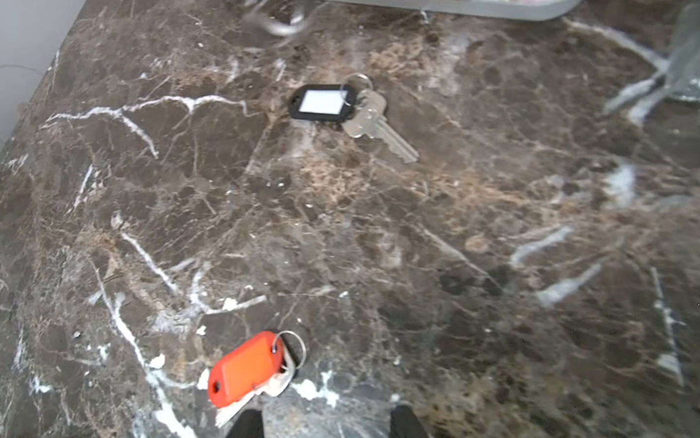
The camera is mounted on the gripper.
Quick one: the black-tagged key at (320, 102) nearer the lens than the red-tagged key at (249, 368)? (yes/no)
no
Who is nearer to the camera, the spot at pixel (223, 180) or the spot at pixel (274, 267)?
It's the spot at pixel (274, 267).
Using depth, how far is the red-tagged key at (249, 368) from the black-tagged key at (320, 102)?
I get 14.3 cm.
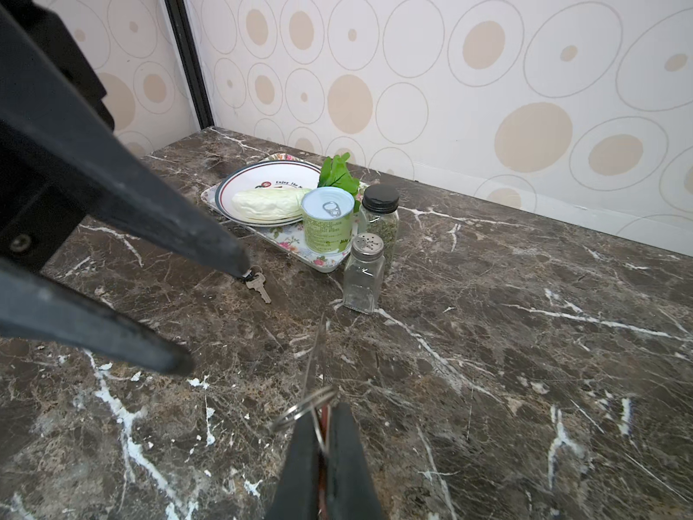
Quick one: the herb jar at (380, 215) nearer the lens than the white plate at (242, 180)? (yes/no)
yes
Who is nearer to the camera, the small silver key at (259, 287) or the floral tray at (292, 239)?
It's the small silver key.
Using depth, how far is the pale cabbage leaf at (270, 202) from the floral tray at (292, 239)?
I get 6.2 cm.
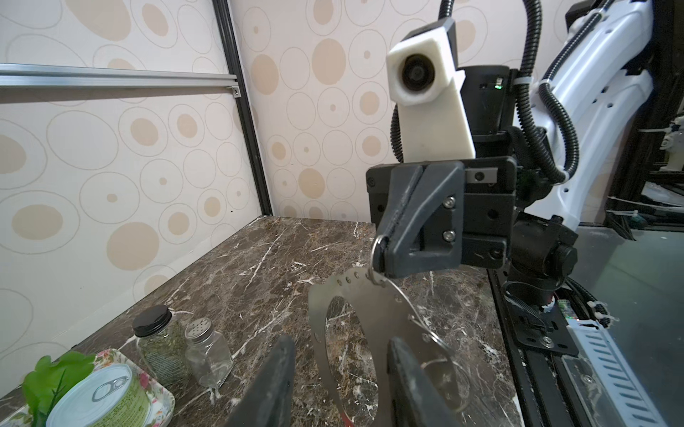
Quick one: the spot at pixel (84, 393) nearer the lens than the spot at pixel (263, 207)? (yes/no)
yes
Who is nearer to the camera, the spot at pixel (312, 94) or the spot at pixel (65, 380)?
It's the spot at pixel (65, 380).
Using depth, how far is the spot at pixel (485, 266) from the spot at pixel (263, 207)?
I get 87.2 cm.
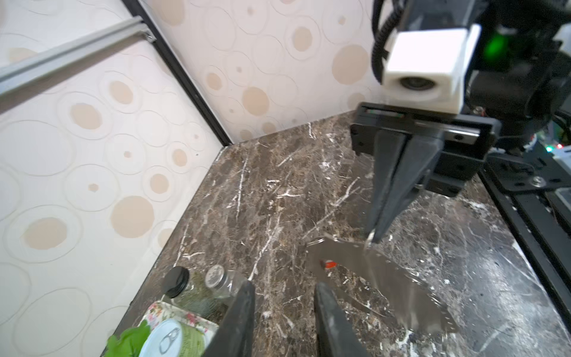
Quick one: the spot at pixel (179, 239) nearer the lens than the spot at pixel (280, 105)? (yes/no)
yes
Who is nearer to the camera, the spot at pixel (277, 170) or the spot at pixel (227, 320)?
It's the spot at pixel (227, 320).
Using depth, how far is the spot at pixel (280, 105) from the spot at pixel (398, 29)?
I get 65.0 cm.
